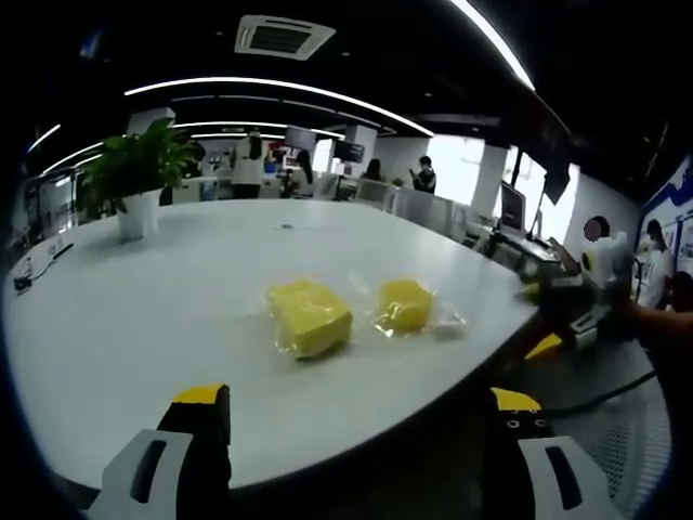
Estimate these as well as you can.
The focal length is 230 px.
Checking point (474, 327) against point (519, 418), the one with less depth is point (519, 418).
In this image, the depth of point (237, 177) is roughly two hundred twenty-one centimetres.
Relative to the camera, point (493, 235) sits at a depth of eighty-nine centimetres.
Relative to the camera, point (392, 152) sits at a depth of five hundred seventy-five centimetres.
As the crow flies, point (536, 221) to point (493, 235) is one hundred twenty centimetres.
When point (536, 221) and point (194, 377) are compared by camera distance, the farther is point (536, 221).
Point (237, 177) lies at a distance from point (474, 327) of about two hundred seventy-nine centimetres.
